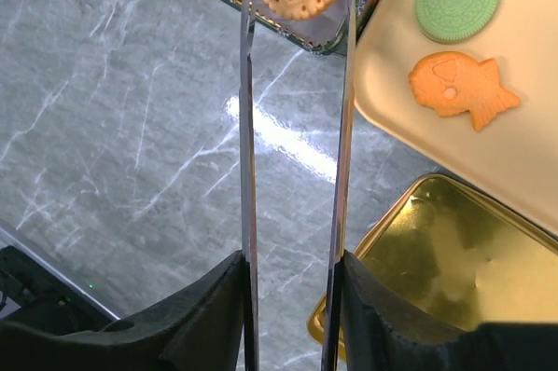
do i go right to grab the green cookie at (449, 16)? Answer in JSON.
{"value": true}
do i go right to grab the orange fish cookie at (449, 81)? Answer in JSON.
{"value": true}
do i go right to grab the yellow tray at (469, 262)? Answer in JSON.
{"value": true}
